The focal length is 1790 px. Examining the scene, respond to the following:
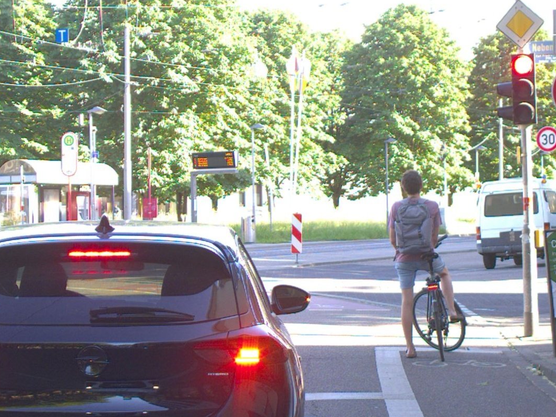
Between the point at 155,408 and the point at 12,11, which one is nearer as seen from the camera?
the point at 155,408

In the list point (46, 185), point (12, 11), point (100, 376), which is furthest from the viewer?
point (12, 11)

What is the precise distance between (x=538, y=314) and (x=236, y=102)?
5247 cm

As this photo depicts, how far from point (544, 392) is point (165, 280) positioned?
8.08 meters

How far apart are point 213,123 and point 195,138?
3.38ft

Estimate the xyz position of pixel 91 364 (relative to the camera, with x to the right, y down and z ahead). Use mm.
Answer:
(-734, 605, 6989)

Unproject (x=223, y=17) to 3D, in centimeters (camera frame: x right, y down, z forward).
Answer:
(-232, -808, 7633)

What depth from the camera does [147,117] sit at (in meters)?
66.1

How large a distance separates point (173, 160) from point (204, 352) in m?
69.8

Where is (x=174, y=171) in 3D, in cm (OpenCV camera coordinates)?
(-444, -158, 7662)

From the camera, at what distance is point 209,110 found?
76715 millimetres

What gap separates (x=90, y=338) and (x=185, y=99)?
69.0 m

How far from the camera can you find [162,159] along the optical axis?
3001 inches

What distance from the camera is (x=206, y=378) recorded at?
23.1 feet

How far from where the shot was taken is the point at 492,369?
17369 millimetres

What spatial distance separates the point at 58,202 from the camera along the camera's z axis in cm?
6203

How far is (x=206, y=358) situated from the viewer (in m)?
6.97

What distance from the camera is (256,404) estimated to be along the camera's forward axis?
6.99 metres

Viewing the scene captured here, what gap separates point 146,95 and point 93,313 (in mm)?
70834

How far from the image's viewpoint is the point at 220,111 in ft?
255

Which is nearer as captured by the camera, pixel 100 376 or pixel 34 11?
pixel 100 376

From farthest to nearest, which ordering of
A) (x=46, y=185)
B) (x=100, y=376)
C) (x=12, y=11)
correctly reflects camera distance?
1. (x=12, y=11)
2. (x=46, y=185)
3. (x=100, y=376)

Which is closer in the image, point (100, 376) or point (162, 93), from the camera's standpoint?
point (100, 376)
